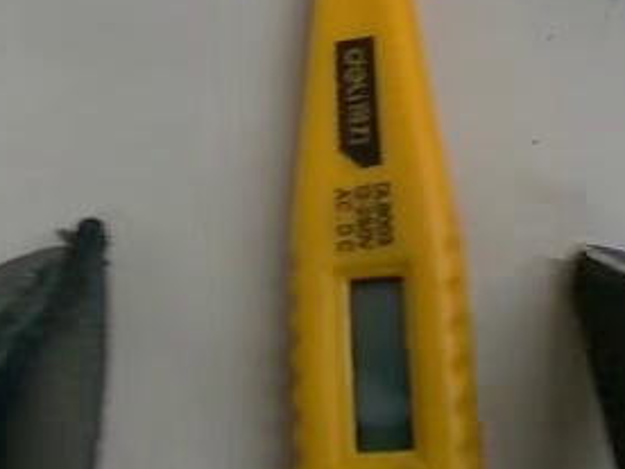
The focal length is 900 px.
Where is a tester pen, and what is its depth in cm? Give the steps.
Pixel: (381, 377)
Endpoints: (292, 265), (462, 259)
Size in the image = sqrt((462 - 292)**2 + (265 - 259)**2) = 170 px
True size ~ 1.8 cm
Depth = focal length * true size / size in the image = 900 * 1.8 / 170 = 9.5 cm
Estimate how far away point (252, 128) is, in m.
0.10
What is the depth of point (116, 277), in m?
0.10
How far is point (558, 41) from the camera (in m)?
0.11
